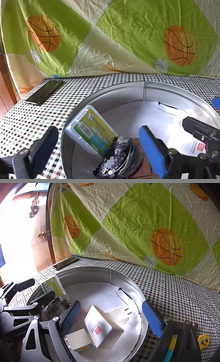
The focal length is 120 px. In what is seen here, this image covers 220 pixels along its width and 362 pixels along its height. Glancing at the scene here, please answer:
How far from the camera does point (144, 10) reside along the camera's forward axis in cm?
31.7

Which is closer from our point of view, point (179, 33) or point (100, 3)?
point (100, 3)

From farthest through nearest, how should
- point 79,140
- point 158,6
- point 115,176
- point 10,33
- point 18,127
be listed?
point 10,33 > point 158,6 > point 18,127 > point 79,140 > point 115,176

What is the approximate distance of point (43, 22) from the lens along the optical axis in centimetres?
33.6

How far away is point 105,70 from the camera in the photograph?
17.92 inches

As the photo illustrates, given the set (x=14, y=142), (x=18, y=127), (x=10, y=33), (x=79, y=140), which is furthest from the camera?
(x=10, y=33)

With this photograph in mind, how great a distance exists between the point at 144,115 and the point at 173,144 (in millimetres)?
92

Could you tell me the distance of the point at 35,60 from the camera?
41.8cm

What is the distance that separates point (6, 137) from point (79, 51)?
36.6 centimetres

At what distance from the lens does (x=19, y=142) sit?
18.3 cm

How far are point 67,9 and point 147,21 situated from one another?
278mm

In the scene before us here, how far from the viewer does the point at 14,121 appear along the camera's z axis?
0.24 meters

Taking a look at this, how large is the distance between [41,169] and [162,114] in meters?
0.25

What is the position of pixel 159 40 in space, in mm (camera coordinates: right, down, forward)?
(179, -173, 366)

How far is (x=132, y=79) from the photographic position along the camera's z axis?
1.395 feet

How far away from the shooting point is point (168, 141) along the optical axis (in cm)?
18.3

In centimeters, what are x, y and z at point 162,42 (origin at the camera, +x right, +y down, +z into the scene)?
(19.1, -16.5, 37.0)

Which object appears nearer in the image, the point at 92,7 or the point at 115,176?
the point at 115,176

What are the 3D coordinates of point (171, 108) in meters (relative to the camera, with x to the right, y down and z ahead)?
(0.146, 0.042, 0.252)

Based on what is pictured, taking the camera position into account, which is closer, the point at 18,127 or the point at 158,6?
the point at 18,127

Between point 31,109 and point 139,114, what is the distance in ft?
0.98

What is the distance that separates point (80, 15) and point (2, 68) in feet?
1.50

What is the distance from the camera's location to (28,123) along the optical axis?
237mm
